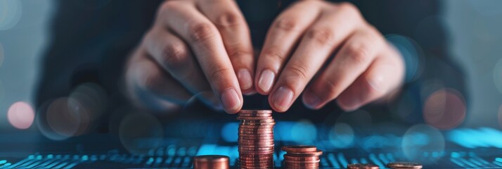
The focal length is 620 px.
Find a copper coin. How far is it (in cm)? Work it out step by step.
Position in the image: (255, 138)
Opposite edges: (238, 138), (273, 137)
Apparent span = √((273 − 238)² + (138 − 137)²) = 35 px
True span ≈ 2.0 cm
Distance from the camera = focal length × true span / apparent span = 620 × 2.0 / 35 = 35.4 cm
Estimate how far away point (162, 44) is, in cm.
39.5
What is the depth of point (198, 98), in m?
0.427
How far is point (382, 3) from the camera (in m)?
0.446
